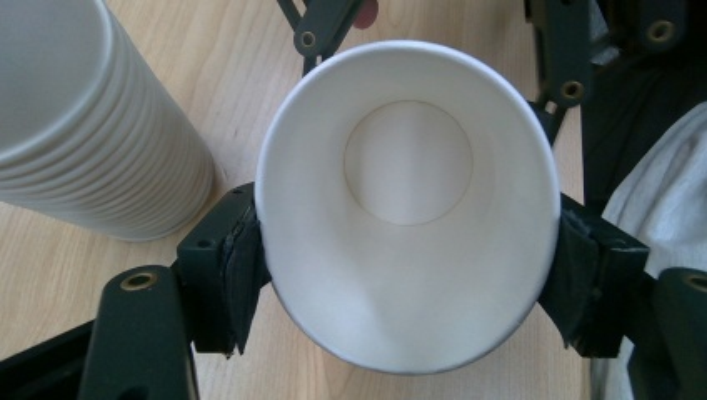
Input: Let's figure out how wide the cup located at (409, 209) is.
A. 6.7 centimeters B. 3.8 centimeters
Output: A.
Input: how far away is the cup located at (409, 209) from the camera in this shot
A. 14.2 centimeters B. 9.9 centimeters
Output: A.
